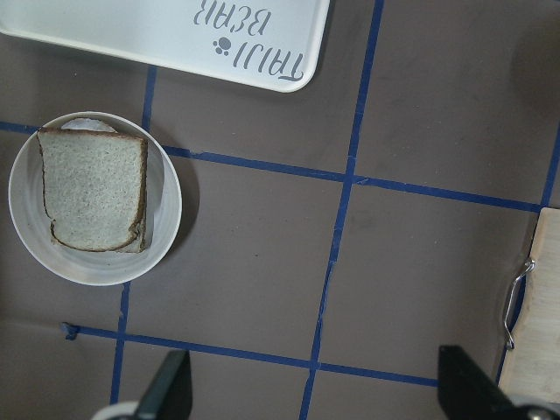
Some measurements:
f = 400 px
**Width across the bread @ column 94, row 170, please. Answer in centimeters. Round it. Return JSON.**
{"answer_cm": 11}

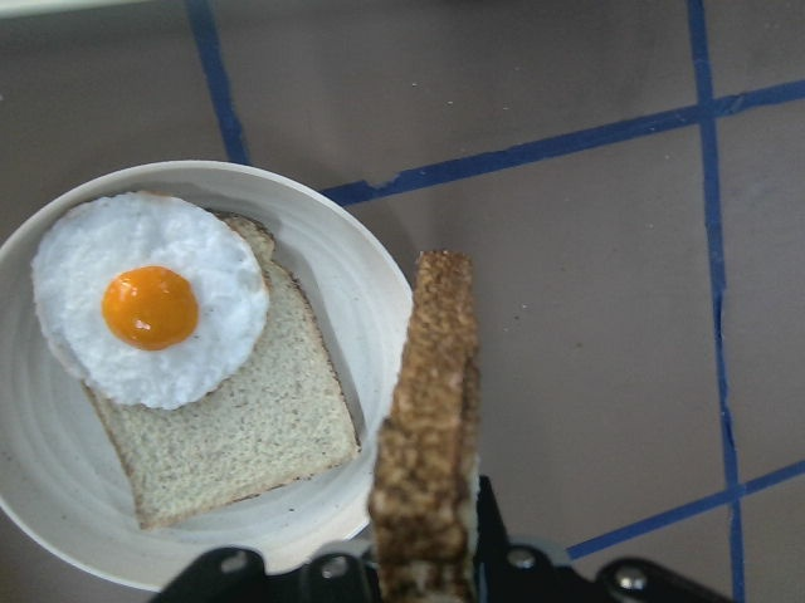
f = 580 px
**Width across the fried egg, please. Answer in centimeters. Round it. Return JSON.**
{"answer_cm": 9}

